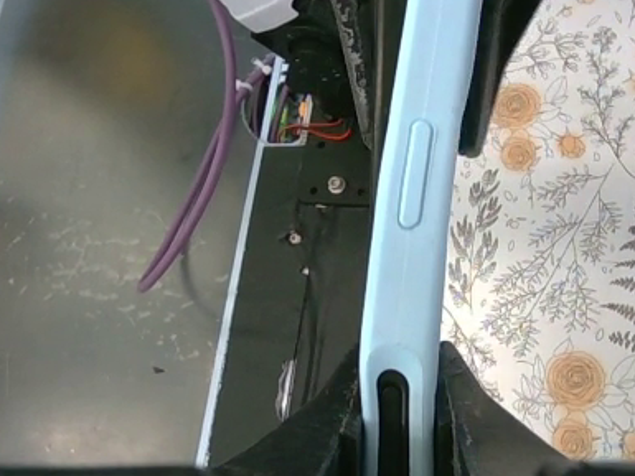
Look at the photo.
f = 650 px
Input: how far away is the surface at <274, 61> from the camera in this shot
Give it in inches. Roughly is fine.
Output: 23 in
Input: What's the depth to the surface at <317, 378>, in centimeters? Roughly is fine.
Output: 49 cm
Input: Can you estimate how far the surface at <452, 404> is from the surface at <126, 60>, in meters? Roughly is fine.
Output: 0.63 m
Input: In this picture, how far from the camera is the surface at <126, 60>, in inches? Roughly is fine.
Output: 26 in
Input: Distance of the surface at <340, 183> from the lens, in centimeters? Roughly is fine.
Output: 52 cm
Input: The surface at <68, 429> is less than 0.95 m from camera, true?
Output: Yep
